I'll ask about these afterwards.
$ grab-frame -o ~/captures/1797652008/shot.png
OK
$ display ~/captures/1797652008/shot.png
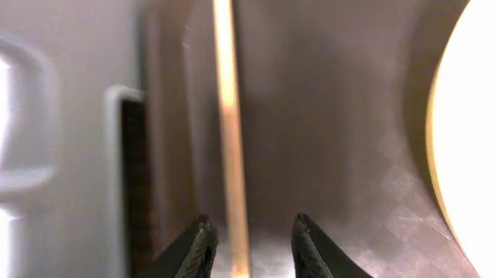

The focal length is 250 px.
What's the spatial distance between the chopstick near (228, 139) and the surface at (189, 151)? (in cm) 1.9 cm
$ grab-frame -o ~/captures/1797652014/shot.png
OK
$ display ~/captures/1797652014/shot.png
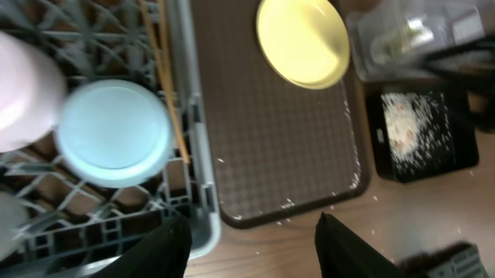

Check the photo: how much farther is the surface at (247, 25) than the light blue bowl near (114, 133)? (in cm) 17.0 cm
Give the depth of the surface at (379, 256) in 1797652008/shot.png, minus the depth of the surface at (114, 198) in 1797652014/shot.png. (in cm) -19.5 cm
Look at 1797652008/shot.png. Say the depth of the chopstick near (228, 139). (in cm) 11.4 cm
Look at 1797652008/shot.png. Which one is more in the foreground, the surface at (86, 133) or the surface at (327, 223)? the surface at (86, 133)
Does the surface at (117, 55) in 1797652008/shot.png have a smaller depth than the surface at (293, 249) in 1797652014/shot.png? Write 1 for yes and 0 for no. 1
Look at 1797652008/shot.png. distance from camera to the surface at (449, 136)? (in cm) 10.3 cm
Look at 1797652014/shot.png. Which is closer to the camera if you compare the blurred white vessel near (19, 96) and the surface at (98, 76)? the blurred white vessel near (19, 96)
